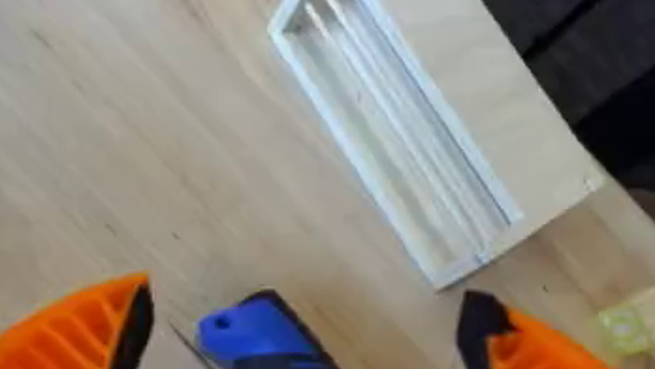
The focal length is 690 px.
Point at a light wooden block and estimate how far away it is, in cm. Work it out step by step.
Pixel: (473, 162)
Endpoints: (343, 150), (506, 42)
Size in the image = √((506 − 343)² + (150 − 42)²) = 196 px
Actual size ≈ 11.7 cm
Depth = focal length × actual size ÷ size in the image = 690 × 11.7 ÷ 196 = 41.2 cm
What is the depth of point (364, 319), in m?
0.37
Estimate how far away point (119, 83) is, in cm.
36.1
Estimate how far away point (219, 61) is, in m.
0.39
